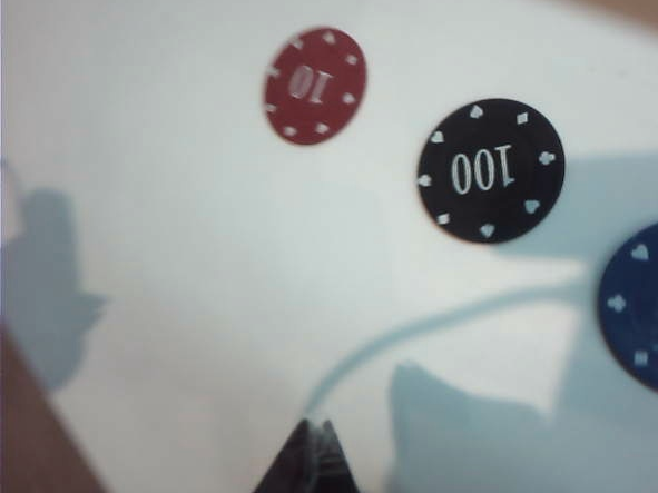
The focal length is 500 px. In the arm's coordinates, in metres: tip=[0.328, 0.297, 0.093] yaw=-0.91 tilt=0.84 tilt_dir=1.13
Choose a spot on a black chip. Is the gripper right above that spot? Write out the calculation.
Black chip: at (490, 171)
Spot straight below the gripper: (406, 390)
Gap right in the picture ≈ 0.024 m
Gap up in the picture ≈ 0.057 m
Picture right, in the arm's axes = (cos(yaw), sin(yaw)) = (cos(-0.91), sin(-0.91)) = (0.614, -0.790)
Picture up, in the arm's axes = (-sin(yaw), cos(yaw)) = (0.790, 0.614)
Move = gap right × picture right + gap up × picture up = 0.024 × (0.614, -0.790) + 0.057 × (0.790, 0.614) = (0.060, 0.016) m
Goal = tip + move = (0.328, 0.297) + (0.060, 0.016) = (0.388, 0.313) m
Length of the move = √(0.060² + 0.016²) = 0.062 m
Lined up (within 0.02 m)? 0.062 ≥ 0.02, so no
